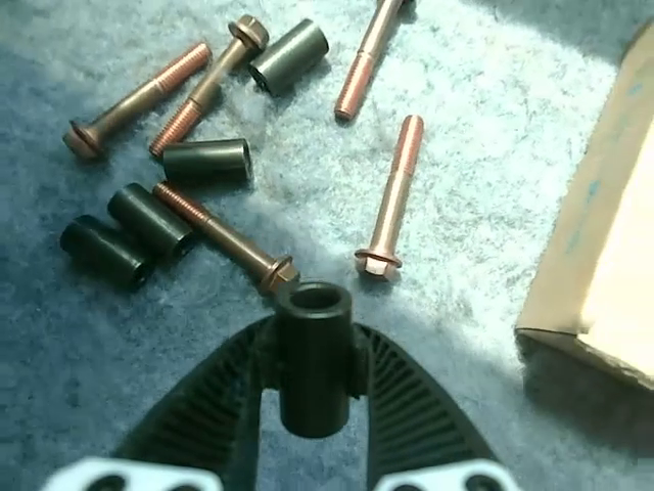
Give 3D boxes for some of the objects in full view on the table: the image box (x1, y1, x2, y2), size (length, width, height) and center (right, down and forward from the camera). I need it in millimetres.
1. copper flange bolt: [355, 116, 424, 280], [73, 18, 16], [27, -22, 195] mm
2. copper flange bolt: [63, 42, 212, 160], [72, 14, 16], [-80, -64, 204] mm
3. copper flange bolt: [149, 15, 269, 159], [72, 15, 16], [-51, -67, 203] mm

